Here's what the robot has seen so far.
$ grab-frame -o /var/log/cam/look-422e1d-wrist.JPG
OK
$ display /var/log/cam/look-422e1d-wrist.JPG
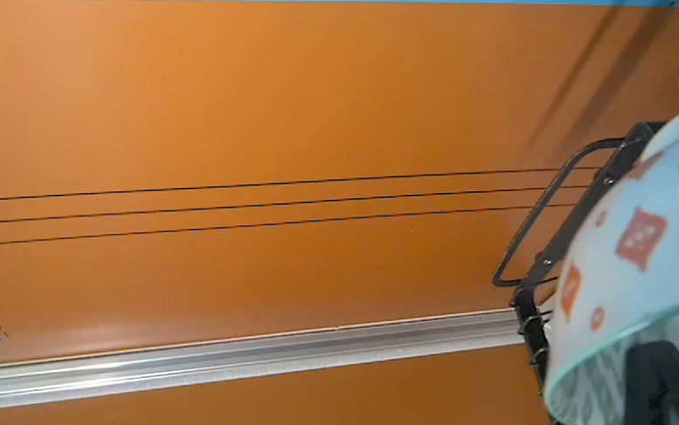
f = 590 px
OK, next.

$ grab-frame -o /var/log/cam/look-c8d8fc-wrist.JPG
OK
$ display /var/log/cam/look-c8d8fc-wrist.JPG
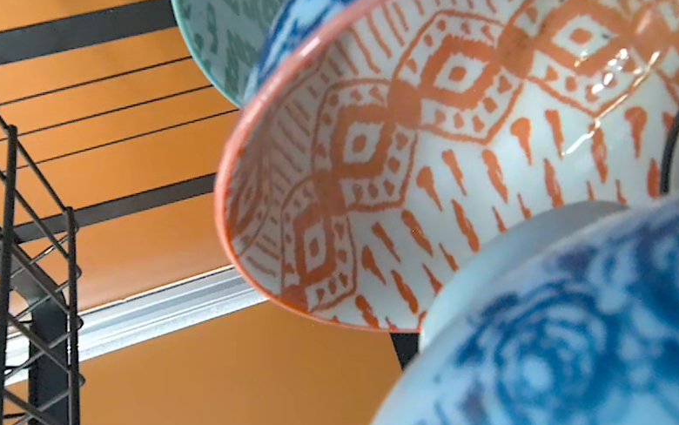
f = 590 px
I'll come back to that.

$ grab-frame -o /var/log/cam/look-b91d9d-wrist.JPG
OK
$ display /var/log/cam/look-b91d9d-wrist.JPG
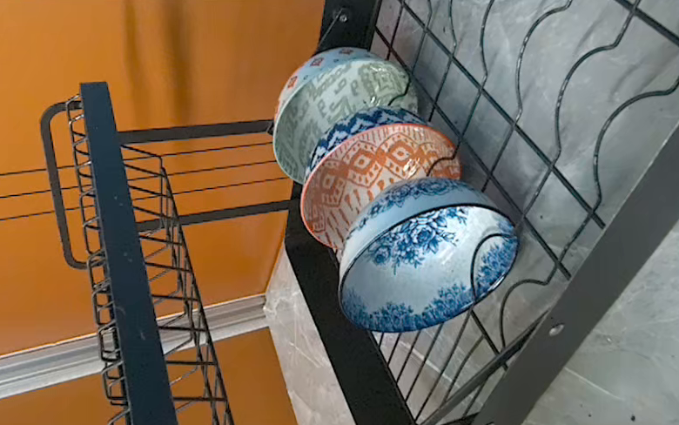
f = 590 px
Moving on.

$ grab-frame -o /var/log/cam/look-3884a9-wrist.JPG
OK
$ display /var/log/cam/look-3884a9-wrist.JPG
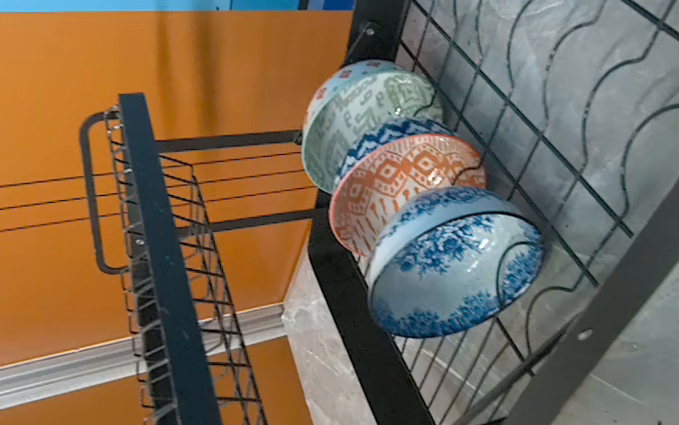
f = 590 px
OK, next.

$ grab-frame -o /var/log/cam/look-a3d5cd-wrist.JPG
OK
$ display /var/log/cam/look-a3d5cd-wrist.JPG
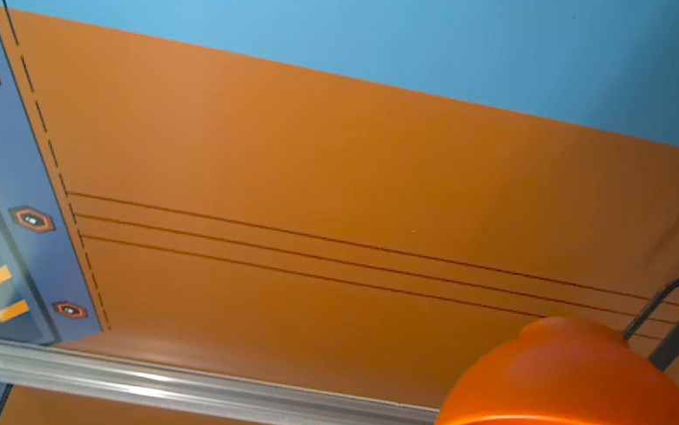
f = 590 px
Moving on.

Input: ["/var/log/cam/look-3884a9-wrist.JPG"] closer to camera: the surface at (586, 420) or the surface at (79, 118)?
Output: the surface at (586, 420)
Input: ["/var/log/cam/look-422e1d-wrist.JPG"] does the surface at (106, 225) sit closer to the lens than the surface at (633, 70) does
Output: nope
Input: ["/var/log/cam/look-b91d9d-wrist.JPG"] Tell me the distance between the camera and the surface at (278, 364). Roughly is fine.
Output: 100cm
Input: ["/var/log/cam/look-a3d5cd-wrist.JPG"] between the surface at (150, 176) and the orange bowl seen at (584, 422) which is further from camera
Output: the surface at (150, 176)
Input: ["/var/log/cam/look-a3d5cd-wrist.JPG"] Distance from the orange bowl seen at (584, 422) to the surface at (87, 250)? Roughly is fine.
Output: 57cm
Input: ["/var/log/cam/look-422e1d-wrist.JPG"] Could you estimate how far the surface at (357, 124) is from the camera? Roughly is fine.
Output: 47cm
